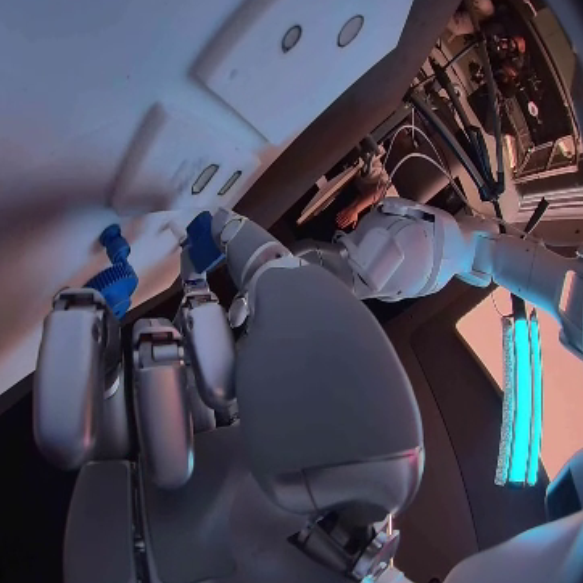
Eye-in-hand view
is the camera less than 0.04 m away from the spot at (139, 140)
No
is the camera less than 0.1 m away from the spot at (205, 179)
No
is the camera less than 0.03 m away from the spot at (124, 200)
No
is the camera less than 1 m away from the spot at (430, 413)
No
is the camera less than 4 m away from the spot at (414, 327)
Yes
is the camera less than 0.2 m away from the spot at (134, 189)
Yes
